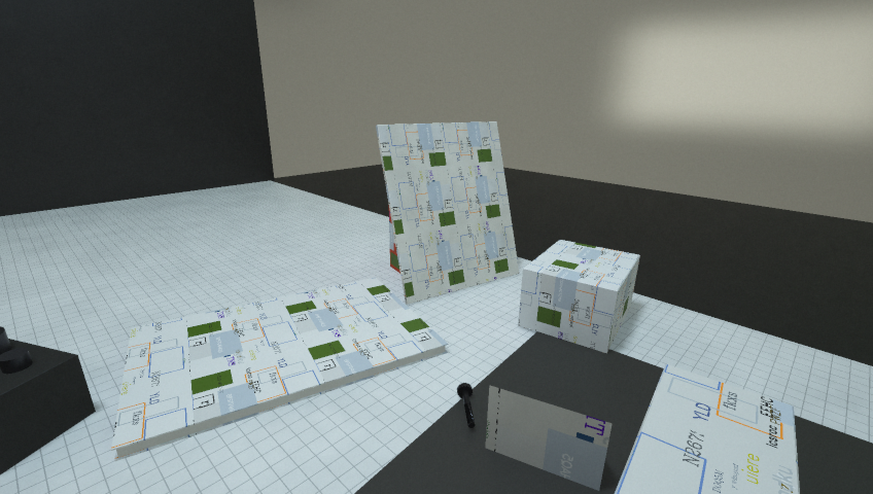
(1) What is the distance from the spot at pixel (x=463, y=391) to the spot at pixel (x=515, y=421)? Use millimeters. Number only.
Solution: 65
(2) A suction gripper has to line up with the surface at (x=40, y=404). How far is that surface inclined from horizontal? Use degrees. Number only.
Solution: 90
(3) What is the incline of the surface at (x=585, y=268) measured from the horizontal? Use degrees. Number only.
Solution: 0
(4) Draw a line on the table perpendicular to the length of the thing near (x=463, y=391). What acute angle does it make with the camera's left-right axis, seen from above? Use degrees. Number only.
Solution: 4
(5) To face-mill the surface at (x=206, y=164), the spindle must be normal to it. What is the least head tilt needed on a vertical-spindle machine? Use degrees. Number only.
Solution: 90
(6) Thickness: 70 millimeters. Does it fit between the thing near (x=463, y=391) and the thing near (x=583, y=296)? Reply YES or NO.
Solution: YES
